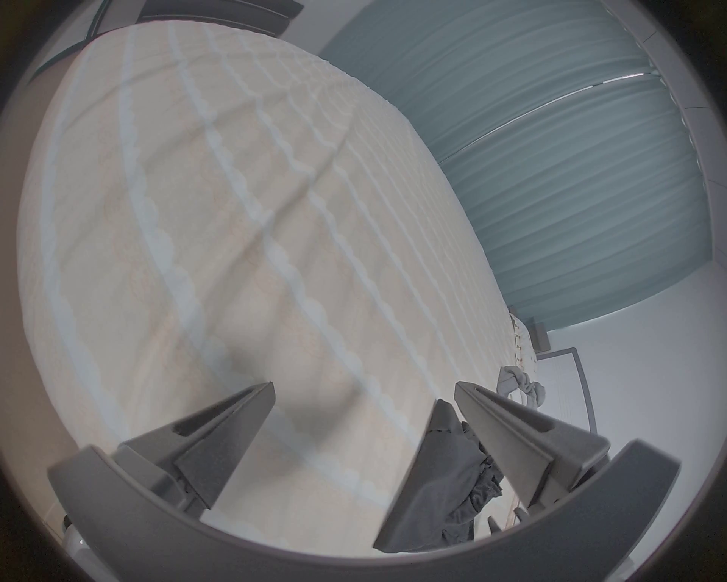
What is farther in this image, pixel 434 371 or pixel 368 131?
pixel 368 131

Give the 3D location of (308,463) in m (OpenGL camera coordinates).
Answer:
(-0.038, -0.122, -0.108)

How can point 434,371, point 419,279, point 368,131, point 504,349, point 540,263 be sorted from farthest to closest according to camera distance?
1. point 540,263
2. point 504,349
3. point 368,131
4. point 419,279
5. point 434,371

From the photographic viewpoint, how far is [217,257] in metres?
0.112

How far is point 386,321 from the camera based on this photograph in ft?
0.704

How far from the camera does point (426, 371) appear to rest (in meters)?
0.242

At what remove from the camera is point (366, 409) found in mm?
159

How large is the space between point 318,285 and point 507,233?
162.4 centimetres

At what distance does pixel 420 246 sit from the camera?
1.133 ft

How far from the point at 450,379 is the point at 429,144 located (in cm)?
158.9

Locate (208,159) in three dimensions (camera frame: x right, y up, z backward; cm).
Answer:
(-12.9, 11.0, -11.9)

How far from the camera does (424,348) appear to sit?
253 mm

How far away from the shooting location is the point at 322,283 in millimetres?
168

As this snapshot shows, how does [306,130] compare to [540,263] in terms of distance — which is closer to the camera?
[306,130]

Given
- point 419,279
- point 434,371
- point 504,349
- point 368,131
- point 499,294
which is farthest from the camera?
point 499,294

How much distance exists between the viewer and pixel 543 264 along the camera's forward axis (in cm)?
118.3

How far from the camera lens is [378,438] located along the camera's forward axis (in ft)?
0.511

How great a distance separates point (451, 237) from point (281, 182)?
0.507 m

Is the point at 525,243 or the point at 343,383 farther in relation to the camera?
the point at 525,243

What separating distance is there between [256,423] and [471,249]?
890 mm

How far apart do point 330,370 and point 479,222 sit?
1605 mm

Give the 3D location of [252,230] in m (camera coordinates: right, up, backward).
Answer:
(-0.084, 0.046, -0.134)

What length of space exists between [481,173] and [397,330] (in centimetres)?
152.1
